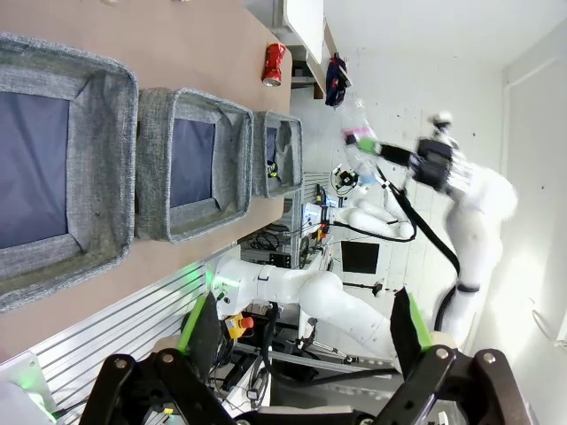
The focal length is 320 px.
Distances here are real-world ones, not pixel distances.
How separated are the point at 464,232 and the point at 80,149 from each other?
25.68 inches

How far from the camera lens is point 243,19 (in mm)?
683

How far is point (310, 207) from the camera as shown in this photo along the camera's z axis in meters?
2.106

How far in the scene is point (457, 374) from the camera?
0.285ft

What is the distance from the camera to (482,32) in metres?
2.347

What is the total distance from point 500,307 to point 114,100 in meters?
3.818

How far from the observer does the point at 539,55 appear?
2.211 m

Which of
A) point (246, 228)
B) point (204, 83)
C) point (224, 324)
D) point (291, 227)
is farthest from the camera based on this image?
point (291, 227)

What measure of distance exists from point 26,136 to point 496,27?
337.9cm

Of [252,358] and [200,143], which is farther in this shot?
[252,358]

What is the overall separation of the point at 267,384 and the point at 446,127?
45.48 inches

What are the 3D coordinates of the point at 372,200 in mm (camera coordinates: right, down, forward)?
(626, -119, 2277)

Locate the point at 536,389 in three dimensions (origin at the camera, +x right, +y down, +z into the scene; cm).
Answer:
(206.7, 142.2, 177.8)

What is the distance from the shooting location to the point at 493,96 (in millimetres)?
3272

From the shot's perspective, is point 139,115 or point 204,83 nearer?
point 139,115

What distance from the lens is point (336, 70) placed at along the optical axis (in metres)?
2.609

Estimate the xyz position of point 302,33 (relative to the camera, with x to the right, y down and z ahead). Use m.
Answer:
(0.068, -0.761, 1.184)

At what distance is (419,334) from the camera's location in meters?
0.105

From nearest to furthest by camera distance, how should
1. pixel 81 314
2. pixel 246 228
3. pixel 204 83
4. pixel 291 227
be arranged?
pixel 81 314, pixel 204 83, pixel 246 228, pixel 291 227

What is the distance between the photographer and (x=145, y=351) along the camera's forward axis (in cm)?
70.0

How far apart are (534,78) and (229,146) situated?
3478 millimetres

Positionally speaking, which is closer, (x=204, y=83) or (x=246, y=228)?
(x=204, y=83)

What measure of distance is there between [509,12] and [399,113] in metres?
1.974
